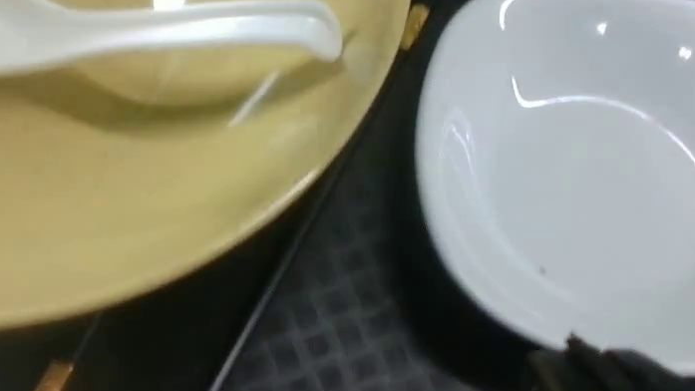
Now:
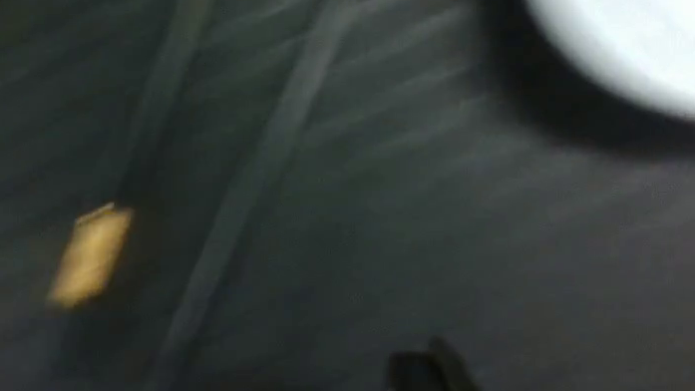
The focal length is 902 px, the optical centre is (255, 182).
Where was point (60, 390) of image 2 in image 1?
out of view
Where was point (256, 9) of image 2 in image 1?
hidden
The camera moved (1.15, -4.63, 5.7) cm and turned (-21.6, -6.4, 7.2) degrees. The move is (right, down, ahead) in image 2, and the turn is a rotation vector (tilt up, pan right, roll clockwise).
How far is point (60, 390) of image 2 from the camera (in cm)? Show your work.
In image 1: out of view, so can't triangulate
Estimated depth: about 22.1 cm
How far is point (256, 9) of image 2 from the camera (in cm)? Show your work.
In image 1: hidden, so can't triangulate
Estimated depth: about 22.3 cm
